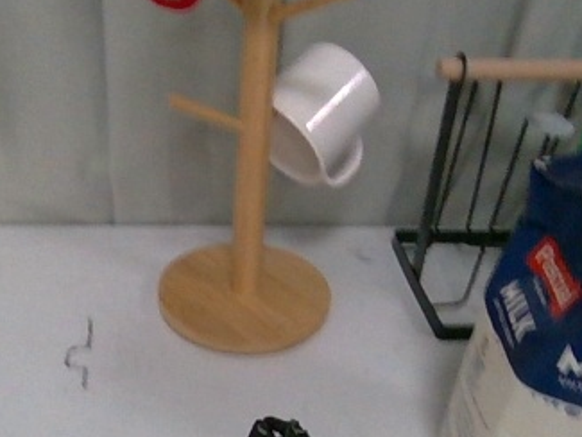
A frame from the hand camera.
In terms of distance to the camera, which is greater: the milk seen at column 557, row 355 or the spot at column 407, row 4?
I think the spot at column 407, row 4.

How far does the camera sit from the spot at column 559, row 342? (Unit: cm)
Roughly 29.5 cm.

